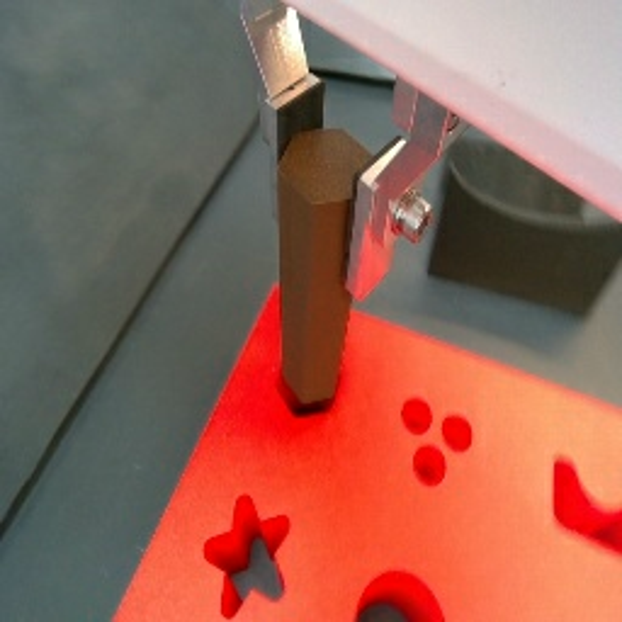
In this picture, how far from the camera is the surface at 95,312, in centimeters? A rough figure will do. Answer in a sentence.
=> The depth of the surface at 95,312 is 27cm.
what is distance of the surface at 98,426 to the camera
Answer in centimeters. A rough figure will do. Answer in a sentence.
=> The surface at 98,426 sits 25cm from the camera.
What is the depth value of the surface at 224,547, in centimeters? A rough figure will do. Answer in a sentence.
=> Seen from the camera, the surface at 224,547 lies at a depth of 17cm.
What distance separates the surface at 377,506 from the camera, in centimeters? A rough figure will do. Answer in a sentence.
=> The surface at 377,506 is at a depth of 17cm.
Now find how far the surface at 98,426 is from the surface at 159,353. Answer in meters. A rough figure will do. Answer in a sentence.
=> Going straight from the surface at 159,353 to the surface at 98,426 covers 0.05m.
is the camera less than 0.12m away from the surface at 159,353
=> no
